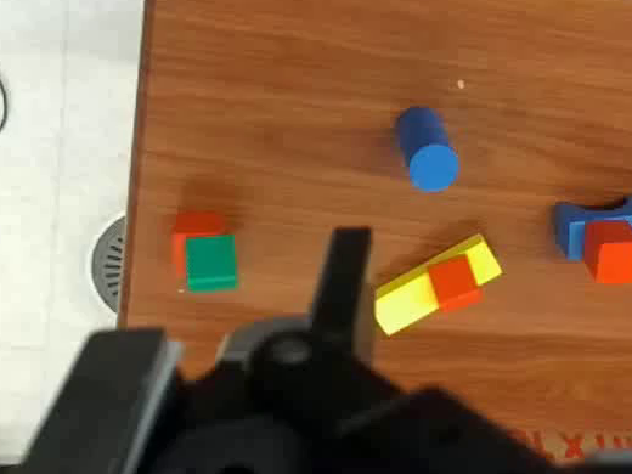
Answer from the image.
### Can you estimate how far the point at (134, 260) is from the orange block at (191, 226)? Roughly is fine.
In the real scene, the orange block at (191, 226) and the point at (134, 260) are separated by 5 cm, point to point.

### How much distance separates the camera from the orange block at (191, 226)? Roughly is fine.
The image puts the orange block at (191, 226) at a depth of 58 cm.

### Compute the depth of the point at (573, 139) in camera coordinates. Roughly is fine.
Along the camera's viewing axis, the point at (573, 139) is 56 cm out.

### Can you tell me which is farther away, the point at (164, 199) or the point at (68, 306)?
For the point at (164, 199) versus the point at (68, 306), the deeper object is the point at (68, 306).

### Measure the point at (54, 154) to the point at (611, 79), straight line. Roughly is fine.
The direct distance between the point at (54, 154) and the point at (611, 79) works out to 99 cm.

